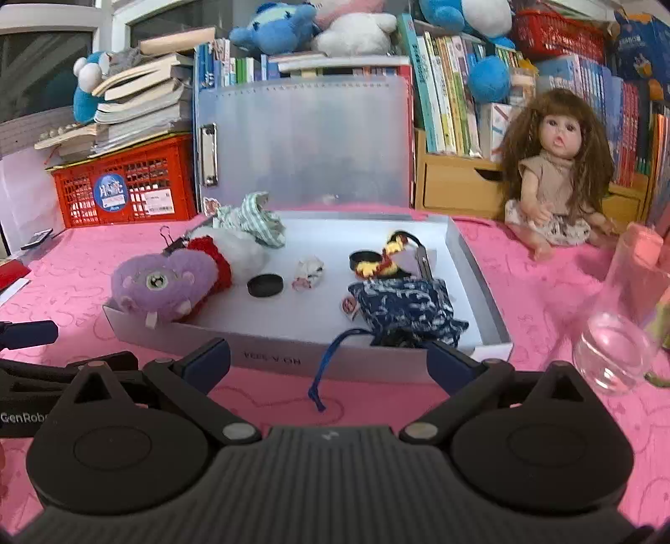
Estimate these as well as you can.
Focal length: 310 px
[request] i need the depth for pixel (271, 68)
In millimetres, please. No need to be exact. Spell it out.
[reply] Four hundred sixteen millimetres
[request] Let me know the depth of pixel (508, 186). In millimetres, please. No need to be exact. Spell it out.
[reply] Four hundred six millimetres
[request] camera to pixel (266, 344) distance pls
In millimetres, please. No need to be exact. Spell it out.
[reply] One hundred seventy-eight millimetres
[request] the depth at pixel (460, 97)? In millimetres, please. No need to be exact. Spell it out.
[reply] Four hundred thirty-seven millimetres
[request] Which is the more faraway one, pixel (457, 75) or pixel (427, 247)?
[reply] Pixel (457, 75)
